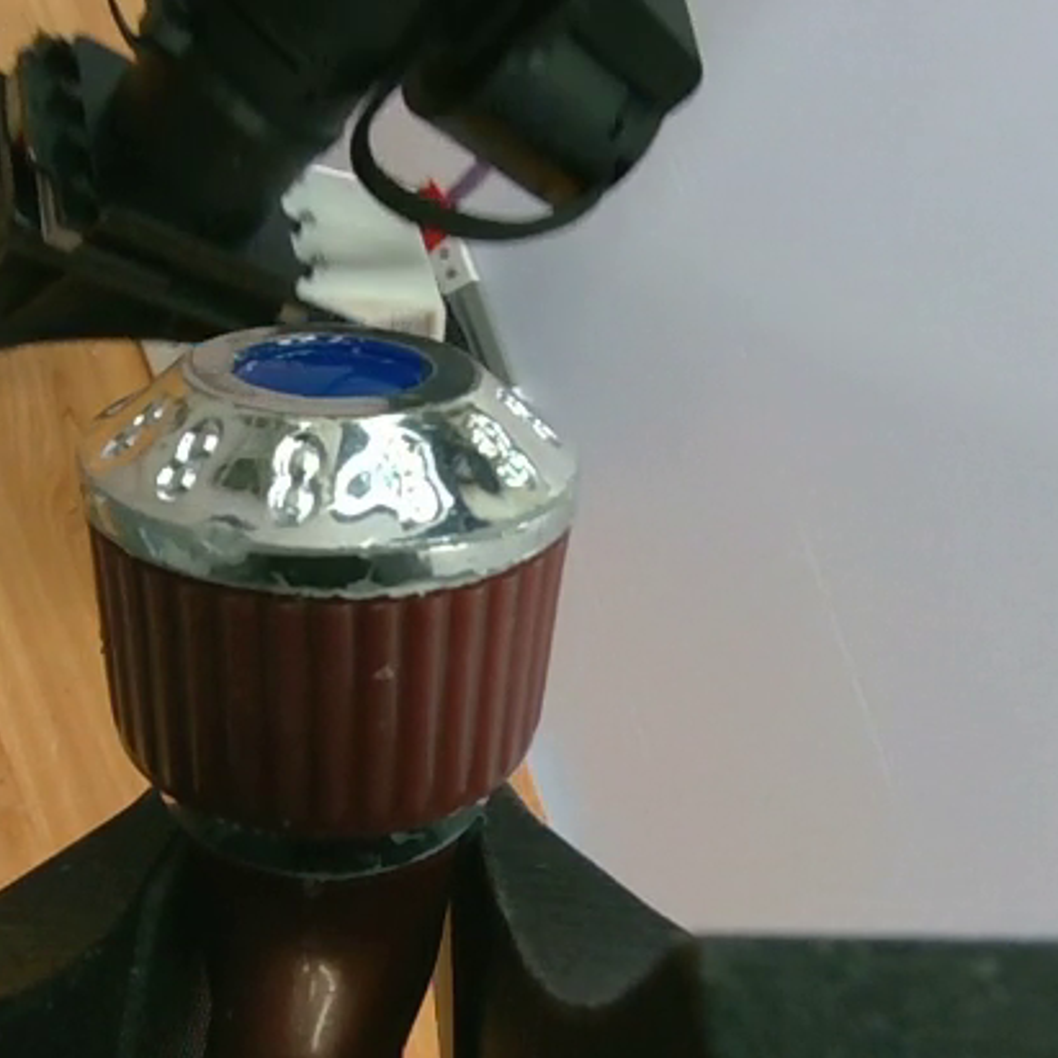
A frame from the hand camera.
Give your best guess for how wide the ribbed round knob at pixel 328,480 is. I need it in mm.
Looks like 33 mm.
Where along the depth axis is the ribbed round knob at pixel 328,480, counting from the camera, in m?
Approximately 0.073 m.
